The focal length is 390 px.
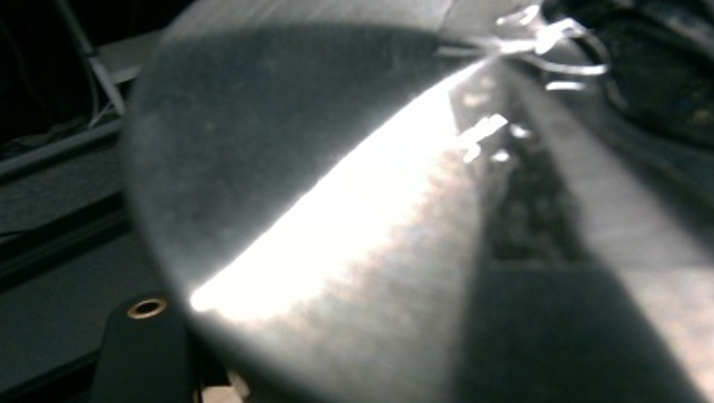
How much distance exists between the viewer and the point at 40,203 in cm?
143.6

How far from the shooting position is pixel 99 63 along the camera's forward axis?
1.525 m

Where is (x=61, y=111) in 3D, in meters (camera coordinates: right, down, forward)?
(-1.251, -0.380, 1.662)

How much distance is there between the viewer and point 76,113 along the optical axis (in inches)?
66.57

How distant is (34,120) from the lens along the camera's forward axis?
163.3cm

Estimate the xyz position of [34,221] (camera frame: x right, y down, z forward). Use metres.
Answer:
(-1.139, 0.070, 1.383)

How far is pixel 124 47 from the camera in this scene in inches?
60.51

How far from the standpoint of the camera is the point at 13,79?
1535 mm

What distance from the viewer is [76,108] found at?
1677 millimetres

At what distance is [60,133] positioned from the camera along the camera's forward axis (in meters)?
1.655

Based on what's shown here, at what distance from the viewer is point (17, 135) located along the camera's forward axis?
1630 mm
